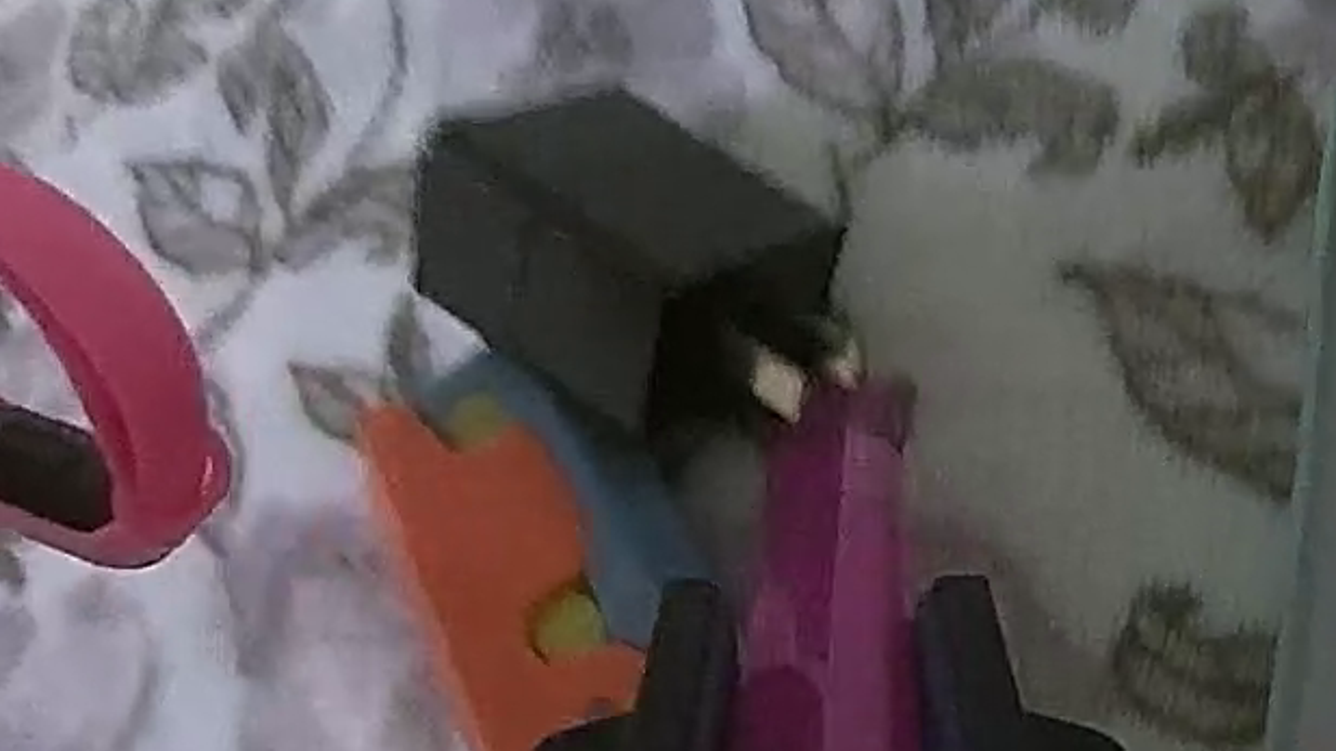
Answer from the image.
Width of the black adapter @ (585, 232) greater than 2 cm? yep
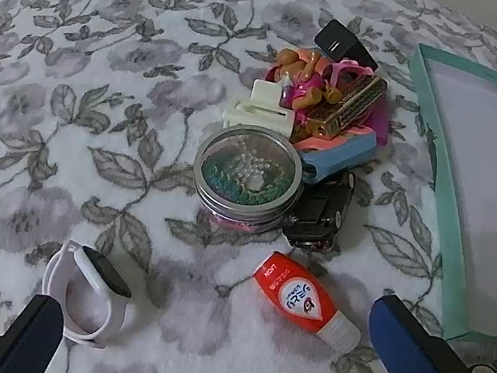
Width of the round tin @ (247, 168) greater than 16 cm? nope
